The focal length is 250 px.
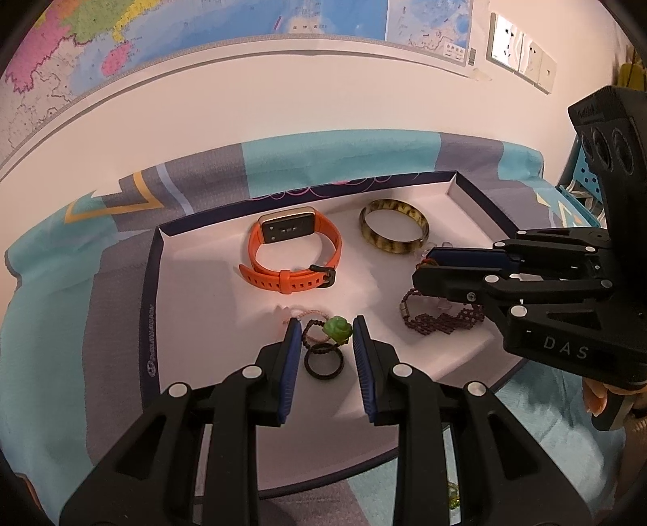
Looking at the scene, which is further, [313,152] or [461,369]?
[313,152]

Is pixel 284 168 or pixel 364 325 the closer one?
pixel 364 325

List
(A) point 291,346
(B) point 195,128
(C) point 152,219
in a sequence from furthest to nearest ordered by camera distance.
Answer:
(C) point 152,219 → (B) point 195,128 → (A) point 291,346

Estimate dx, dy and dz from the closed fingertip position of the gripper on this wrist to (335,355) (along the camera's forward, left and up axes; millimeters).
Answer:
(7, -6, -20)

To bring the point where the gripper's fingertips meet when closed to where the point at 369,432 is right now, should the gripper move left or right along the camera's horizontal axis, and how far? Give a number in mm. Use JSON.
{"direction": "right", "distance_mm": 24}

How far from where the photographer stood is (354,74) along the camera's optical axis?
0.695ft

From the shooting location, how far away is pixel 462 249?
13.4 centimetres

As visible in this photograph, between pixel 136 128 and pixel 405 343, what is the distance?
1.002ft

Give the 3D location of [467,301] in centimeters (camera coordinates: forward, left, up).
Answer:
(11.0, -7.2, -2.1)

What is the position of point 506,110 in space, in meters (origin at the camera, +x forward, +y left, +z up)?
(0.287, -0.317, 0.264)

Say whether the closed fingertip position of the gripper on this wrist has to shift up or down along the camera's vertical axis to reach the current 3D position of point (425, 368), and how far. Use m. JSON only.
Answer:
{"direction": "down", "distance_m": 0.030}

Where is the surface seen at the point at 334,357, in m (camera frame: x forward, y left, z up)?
(0.136, -0.005, -0.056)

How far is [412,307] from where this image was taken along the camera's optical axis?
0.520 ft

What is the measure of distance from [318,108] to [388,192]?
12.0 cm

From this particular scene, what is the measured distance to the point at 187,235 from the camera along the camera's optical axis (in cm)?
17.8

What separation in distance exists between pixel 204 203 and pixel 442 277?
0.783ft

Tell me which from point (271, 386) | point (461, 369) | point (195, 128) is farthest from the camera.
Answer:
point (195, 128)

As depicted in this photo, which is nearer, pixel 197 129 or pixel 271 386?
pixel 271 386

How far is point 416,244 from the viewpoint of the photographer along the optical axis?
0.611 feet

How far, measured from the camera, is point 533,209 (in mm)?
257

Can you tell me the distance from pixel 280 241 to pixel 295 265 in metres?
0.027

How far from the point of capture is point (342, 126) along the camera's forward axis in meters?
0.254

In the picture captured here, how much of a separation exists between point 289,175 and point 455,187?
18.4 cm

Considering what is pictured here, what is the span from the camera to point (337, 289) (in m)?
0.167

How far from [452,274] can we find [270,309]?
0.111 metres

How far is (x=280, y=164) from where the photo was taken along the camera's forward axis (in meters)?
0.243

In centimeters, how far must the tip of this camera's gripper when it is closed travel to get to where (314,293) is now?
3.7
